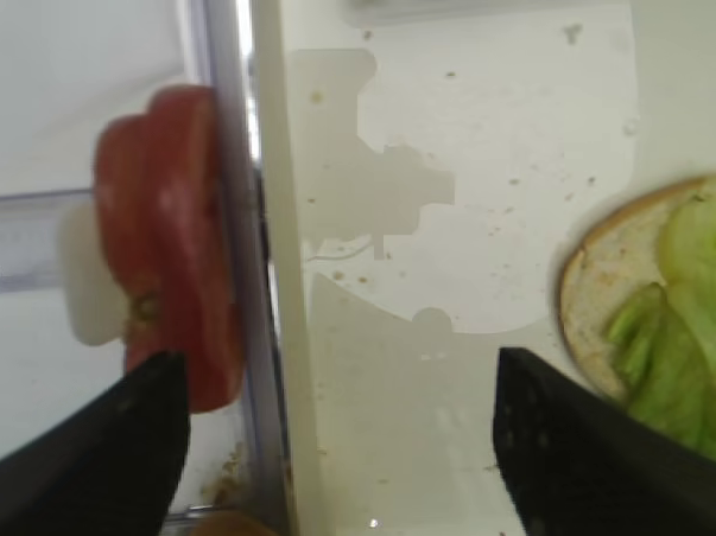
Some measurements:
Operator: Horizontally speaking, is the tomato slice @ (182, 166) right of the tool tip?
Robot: no
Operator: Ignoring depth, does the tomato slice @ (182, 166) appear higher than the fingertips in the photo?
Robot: Yes.
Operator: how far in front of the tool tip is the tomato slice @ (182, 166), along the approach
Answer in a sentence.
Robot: For the fingertips to be even with the tomato slice @ (182, 166), the arm must advance 3.6cm.
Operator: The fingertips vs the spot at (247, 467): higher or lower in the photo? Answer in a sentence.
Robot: In the photo, the fingertips appear higher than the spot at (247, 467).
